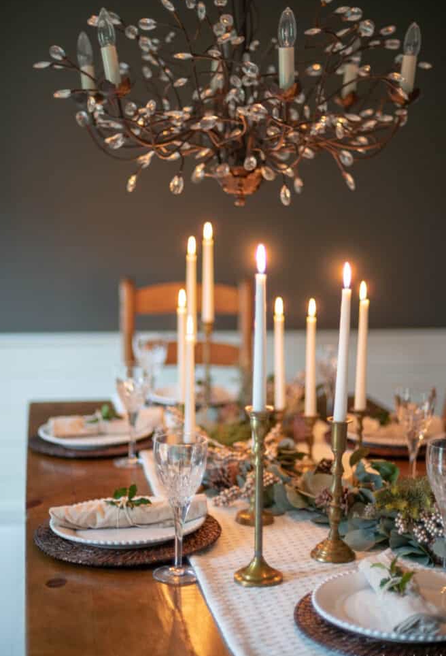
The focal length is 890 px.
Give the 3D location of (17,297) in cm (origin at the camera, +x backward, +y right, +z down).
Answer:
(-365, -85, -13)

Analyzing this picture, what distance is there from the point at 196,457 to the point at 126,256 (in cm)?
250

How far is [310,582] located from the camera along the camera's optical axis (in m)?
1.30

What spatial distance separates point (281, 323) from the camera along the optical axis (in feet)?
5.42

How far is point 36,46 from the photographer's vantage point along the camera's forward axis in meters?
3.52

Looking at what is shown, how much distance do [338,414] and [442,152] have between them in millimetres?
2764

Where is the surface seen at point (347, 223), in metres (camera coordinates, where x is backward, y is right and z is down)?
(-3.81, 0.53, -0.45)

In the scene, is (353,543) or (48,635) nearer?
(48,635)

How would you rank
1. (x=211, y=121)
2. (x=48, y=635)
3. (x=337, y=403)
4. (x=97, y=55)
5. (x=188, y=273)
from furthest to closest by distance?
1. (x=97, y=55)
2. (x=188, y=273)
3. (x=211, y=121)
4. (x=337, y=403)
5. (x=48, y=635)

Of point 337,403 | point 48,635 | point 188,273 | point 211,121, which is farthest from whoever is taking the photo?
point 188,273

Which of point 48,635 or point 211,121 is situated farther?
point 211,121

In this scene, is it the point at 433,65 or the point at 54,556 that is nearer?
the point at 54,556

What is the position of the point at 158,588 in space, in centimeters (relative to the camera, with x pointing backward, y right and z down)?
(-127, -9, 37)

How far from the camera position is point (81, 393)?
12.4 ft

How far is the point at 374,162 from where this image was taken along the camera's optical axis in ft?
12.5

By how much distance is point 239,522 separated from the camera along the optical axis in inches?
61.9

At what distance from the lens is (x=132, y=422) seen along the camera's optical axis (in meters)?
1.97

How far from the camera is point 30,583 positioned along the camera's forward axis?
1.27m

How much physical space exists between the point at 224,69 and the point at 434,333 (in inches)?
93.6

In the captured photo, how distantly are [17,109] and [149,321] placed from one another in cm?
100

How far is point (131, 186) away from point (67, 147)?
1.85 metres

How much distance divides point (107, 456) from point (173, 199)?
1837 millimetres

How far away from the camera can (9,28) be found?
138 inches
